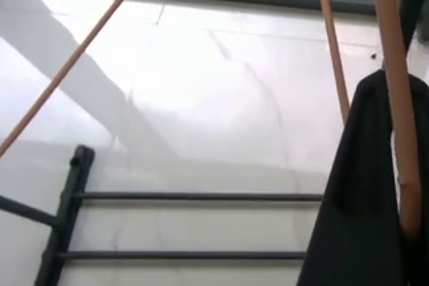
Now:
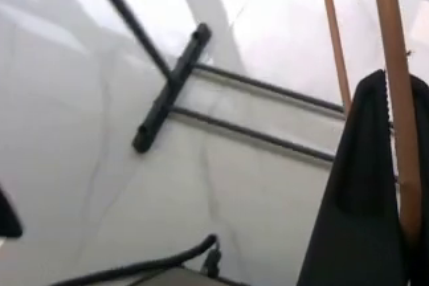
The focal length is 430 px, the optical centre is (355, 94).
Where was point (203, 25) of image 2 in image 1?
[81, 148]
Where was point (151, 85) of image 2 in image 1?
[35, 236]
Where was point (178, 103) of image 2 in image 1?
[73, 247]
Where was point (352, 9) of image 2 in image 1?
[243, 82]
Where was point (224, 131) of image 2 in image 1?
[135, 262]
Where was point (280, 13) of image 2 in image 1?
[165, 109]
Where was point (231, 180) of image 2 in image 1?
out of view
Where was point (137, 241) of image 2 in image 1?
out of view
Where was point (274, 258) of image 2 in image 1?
out of view
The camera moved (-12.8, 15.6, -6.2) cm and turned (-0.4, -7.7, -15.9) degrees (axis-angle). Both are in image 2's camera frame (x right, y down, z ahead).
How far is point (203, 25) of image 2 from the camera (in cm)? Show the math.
Match in image 1: (81, 148)
Lens distortion: small
With the camera's turn undone = (81, 148) rotated by (0.4, 7.7, 15.9) degrees = (152, 77)
Shift in y = 77 - 25 = 52 px
Pixels from centre = 77 - 94 = -17 px
Depth = (focal length * move down - pixels from centre * move ahead) / shift = (430 * 15.6 - (-17) * (-6.2)) / 52 = (6708 - 105.4) / 52 = 6602.6 / 52 = 127.0 cm
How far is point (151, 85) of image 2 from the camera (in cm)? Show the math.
Match in image 1: (35, 236)
Lens distortion: too large to triangulate
Estimated depth ≈ 118.9 cm
